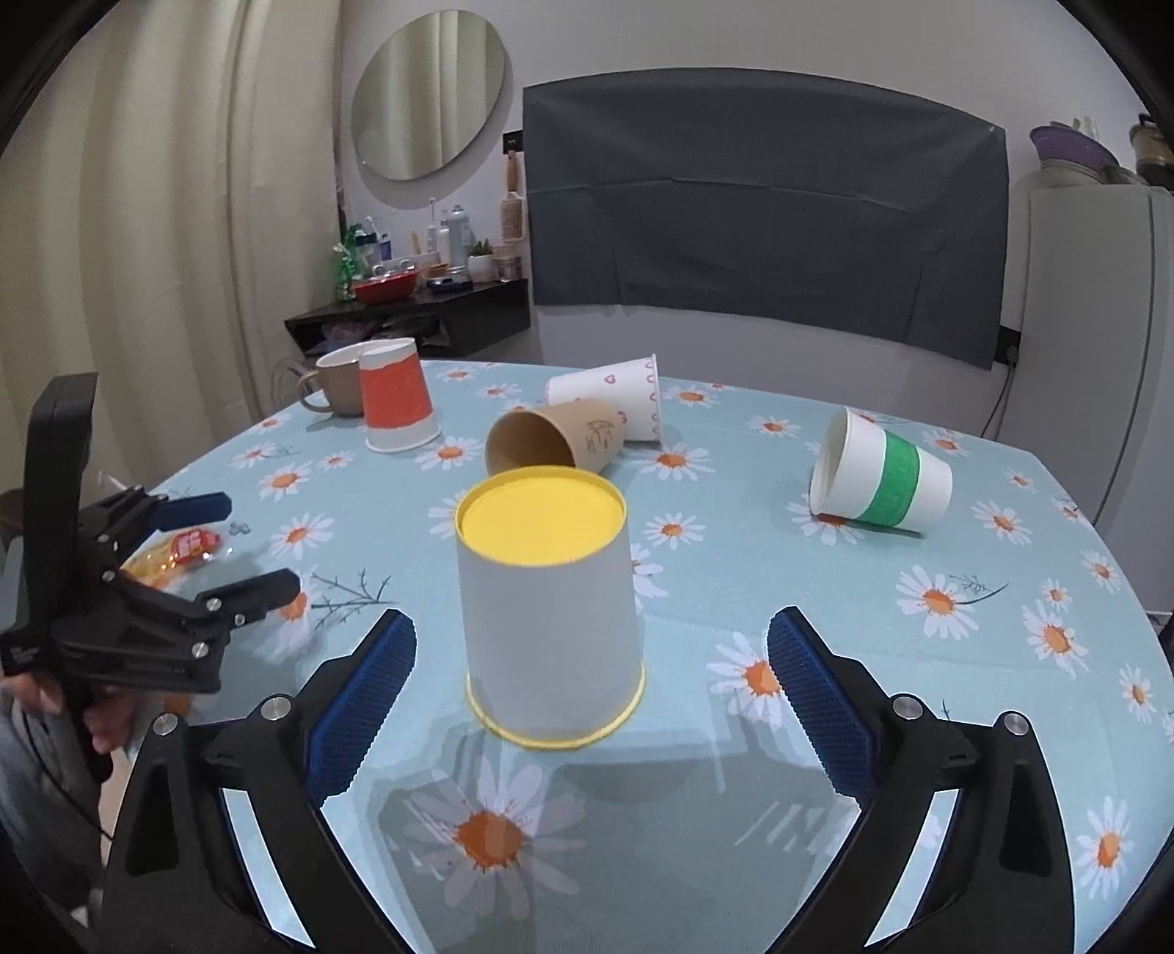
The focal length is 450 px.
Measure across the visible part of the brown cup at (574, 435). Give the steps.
True size: about 9.8 cm
Endpoints: (486, 438), (624, 434)
Size in pixels = sqrt((624 - 486)^2 + (438 - 434)^2) = 138 px
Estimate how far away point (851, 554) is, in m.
0.25
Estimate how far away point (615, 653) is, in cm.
14.6
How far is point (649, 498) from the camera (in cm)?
30.7
